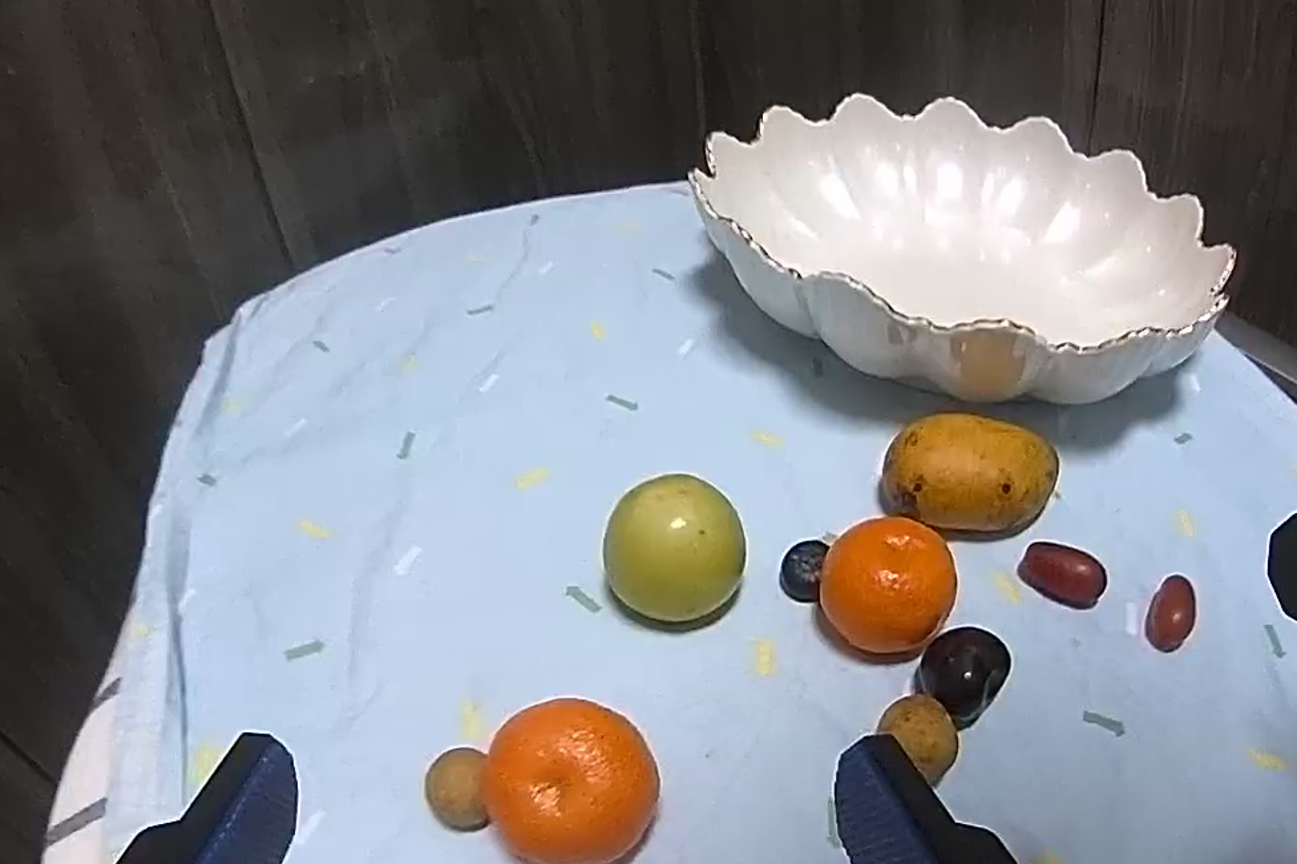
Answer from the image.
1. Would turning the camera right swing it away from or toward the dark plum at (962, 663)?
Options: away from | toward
toward
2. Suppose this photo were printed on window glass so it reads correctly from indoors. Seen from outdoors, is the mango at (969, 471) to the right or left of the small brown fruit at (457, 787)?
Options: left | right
left
